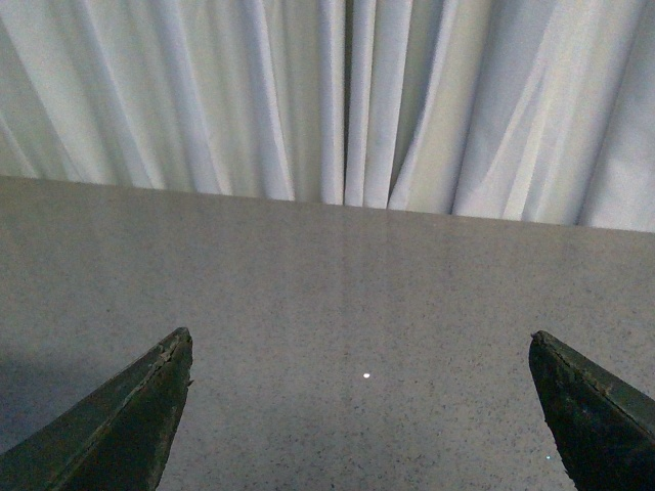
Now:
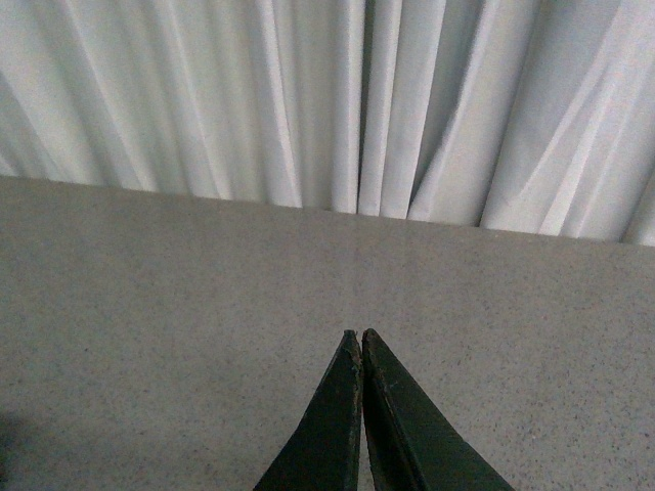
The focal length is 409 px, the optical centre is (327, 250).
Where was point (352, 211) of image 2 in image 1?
[339, 203]
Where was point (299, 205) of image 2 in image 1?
[292, 198]
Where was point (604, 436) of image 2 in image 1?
hidden
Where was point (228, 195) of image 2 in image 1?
[229, 191]
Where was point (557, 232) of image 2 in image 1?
[518, 217]
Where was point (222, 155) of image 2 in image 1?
[223, 155]
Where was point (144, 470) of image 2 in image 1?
hidden
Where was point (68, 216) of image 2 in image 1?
[85, 209]
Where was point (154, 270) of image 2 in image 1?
[162, 250]
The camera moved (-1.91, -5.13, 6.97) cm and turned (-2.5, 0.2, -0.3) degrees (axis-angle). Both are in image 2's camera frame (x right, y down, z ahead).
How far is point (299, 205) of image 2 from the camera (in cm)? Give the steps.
Same point in image 1: (292, 198)
Lens distortion: small
Corrected for the turn = (292, 198) rotated by (2.5, -0.2, 0.3) degrees = (291, 180)
Disparity in y = 180 - 205 = -25 px
Pixels from centre = 180 - 250 = -70 px
Depth = (focal length × move down - pixels from centre × move ahead) / disparity = (409 × (-5.13) - (-70) × 6.97) / (-25) = (-2098.17 - (-487.9)) / (-25) = -1610.27 / (-25) = 64.4 cm
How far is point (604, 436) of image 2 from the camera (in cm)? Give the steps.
Same point in image 1: hidden, so can't triangulate
Depth ≈ 31.3 cm
